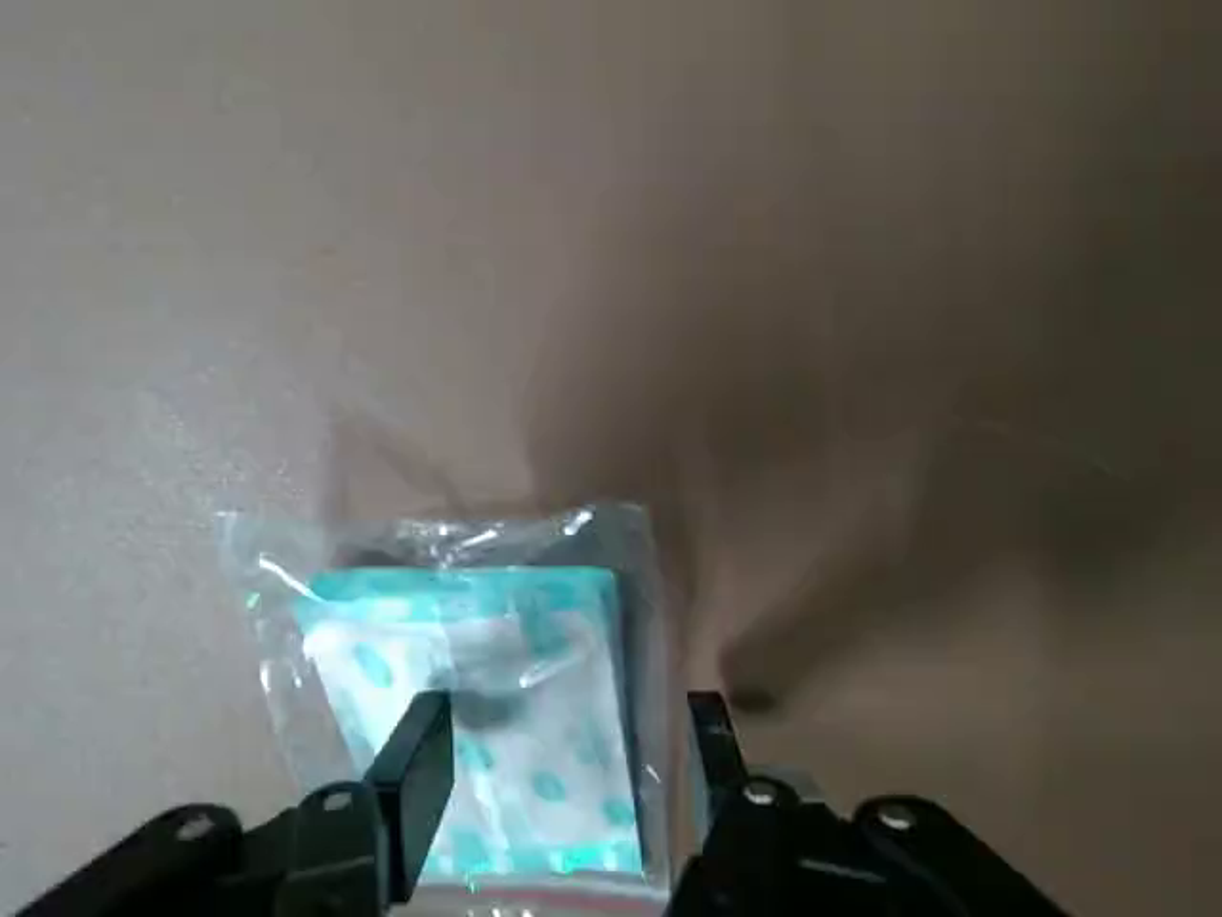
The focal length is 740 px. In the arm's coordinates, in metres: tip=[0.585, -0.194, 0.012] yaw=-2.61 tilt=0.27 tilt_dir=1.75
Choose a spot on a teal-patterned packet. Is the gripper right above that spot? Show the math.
Teal-patterned packet: pixel (485, 717)
Spot straight below the gripper: (575, 708)
Gap right in the image ≈ -0.019 m
Gap up in the image ≈ -0.001 m
Image right, in the arm's axes = (cos(yaw), sin(yaw)) = (cos(-2.61), sin(-2.61)) = (-0.862, -0.507)
Image up, in the arm's axes = (-sin(yaw), cos(yaw)) = (0.507, -0.862)
Move = gap right × image right + gap up × image up = -0.019 × (-0.862, -0.507) + (-0.001) × (0.507, -0.862) = (0.016, 0.010) m
New position = tip + move = (0.585, -0.194) + (0.016, 0.010) = (0.601, -0.184) m
Length of the move = √(0.016² + 0.010²) = 0.019 m
Lined up (within 0.02 m)? 0.019 < 0.02, so yes
